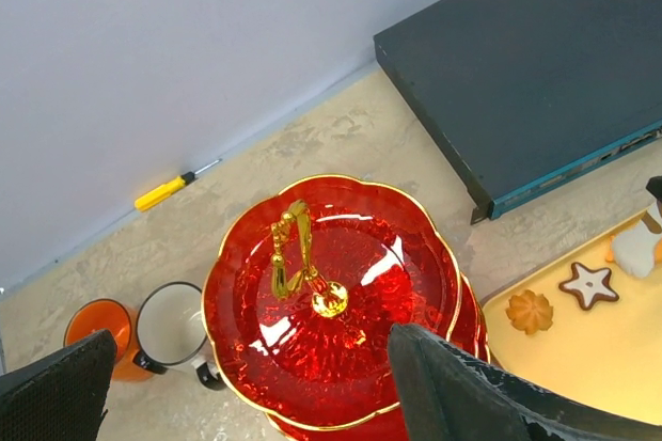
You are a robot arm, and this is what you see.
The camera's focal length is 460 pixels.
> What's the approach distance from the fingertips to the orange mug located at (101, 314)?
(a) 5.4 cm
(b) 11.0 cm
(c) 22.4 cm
c
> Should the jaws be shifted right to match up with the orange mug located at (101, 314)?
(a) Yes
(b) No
b
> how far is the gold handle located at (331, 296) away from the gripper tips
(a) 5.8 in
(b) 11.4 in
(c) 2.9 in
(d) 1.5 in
a
